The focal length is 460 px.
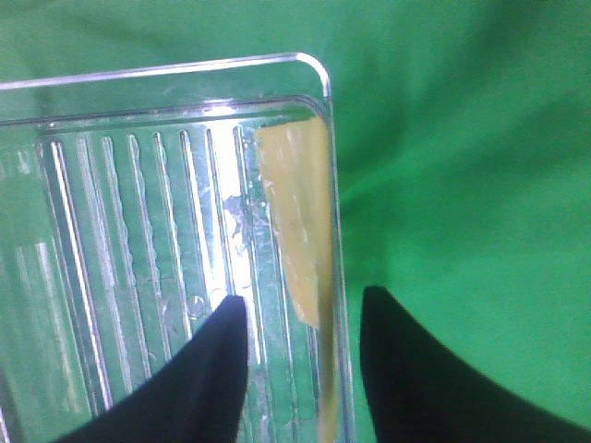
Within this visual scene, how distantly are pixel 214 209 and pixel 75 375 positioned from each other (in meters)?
0.11

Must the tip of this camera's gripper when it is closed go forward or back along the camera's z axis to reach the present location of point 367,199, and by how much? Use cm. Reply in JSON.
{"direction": "forward", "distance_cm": 6.4}

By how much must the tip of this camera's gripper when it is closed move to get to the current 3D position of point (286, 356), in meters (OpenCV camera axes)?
(-0.004, 0.036, 0.083)

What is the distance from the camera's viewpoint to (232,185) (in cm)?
19.0

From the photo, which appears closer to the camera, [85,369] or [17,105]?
[17,105]

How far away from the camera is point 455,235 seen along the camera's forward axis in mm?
184

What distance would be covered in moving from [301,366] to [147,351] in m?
0.07

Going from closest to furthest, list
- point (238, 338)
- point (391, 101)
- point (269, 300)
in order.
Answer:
1. point (238, 338)
2. point (391, 101)
3. point (269, 300)

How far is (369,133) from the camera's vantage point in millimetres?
179

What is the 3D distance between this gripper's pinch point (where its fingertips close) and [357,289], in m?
0.08

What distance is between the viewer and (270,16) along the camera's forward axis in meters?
0.17

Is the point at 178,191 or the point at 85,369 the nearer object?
the point at 178,191

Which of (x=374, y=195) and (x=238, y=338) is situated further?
(x=374, y=195)

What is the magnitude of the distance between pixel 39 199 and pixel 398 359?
0.17m

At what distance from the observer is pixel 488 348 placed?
0.19 metres

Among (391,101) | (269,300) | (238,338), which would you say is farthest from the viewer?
(269,300)

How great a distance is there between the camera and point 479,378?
0.08 metres

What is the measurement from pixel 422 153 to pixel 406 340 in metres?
0.10

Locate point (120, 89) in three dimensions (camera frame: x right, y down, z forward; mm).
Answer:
(-70, -46, 186)

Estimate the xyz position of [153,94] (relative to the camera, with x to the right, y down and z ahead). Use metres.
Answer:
(-0.056, -0.044, 0.185)

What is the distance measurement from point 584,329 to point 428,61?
123mm

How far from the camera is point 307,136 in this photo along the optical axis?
0.18 m

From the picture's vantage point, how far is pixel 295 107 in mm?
179

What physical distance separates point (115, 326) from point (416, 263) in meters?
0.14

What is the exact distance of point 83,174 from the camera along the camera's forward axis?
0.20m

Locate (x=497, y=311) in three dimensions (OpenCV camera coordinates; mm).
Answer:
(82, 43, 188)

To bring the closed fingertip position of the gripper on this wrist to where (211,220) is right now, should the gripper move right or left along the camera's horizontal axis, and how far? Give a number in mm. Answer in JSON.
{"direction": "left", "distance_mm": 35}
